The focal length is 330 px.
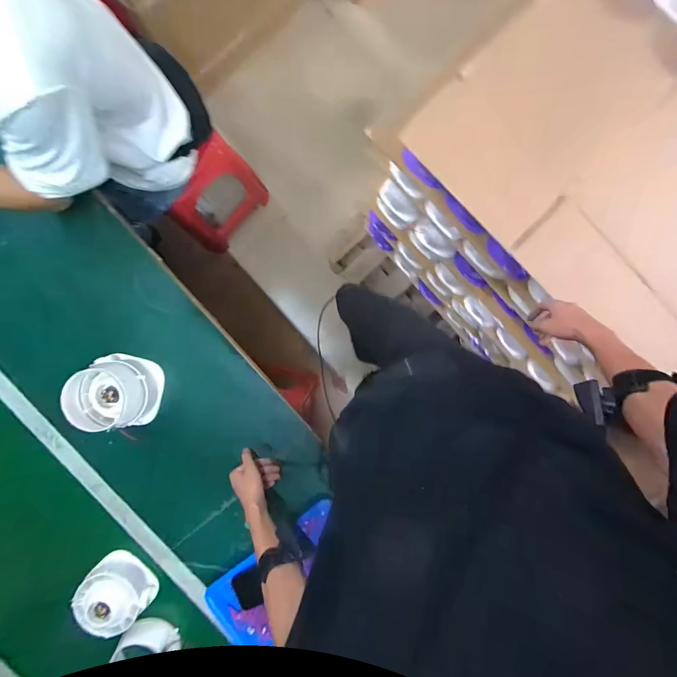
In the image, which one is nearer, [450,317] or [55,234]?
[55,234]

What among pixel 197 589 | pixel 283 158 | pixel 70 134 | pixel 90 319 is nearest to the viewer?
pixel 70 134

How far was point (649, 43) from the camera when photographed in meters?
0.683

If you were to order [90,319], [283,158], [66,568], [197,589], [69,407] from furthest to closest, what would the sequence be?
[283,158]
[66,568]
[90,319]
[197,589]
[69,407]

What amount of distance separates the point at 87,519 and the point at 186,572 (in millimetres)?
492

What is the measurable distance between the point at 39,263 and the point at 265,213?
2.758ft

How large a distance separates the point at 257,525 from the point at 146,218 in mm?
955

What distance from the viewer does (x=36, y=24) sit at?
50.3 cm

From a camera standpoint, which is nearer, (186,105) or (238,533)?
(238,533)

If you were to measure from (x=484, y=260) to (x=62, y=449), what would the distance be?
1029 millimetres

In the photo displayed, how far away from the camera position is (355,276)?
1.352m

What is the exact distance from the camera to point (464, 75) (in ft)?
2.250

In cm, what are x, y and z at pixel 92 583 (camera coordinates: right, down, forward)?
(-49.0, 48.9, 66.3)

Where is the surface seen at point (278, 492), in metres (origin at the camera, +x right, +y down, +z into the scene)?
(-0.130, 0.334, 0.722)

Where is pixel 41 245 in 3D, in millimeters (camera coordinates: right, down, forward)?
(-628, -197, 703)

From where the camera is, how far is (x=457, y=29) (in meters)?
0.915

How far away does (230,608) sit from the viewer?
2.290 ft

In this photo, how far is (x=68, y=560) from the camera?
0.902 metres

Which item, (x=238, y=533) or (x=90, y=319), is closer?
(x=238, y=533)

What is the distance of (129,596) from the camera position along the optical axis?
2.195 ft

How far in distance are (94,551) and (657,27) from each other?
184.1cm

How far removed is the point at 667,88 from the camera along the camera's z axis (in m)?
0.704

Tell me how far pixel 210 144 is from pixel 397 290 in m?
0.789
